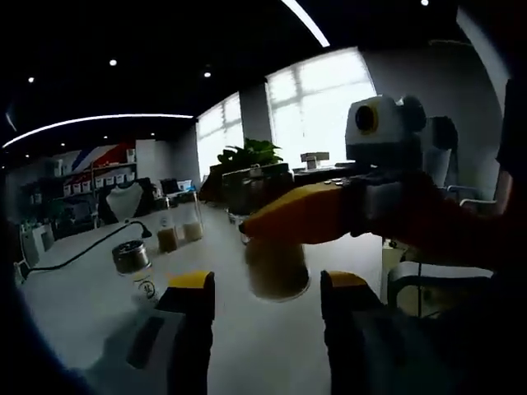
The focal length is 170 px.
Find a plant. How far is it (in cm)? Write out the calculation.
Location: (257, 152)
Endpoints: (218, 159), (278, 147)
Size in the image = sqrt((278 - 218)^2 + (159 - 147)^2) = 61 px
Real size ≈ 36.5 cm
Depth = focal length * real size / size in the image = 170 * 36.5 / 61 = 101.7 cm
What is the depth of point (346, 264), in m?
0.22
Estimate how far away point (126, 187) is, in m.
0.90
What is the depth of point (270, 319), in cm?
14.1
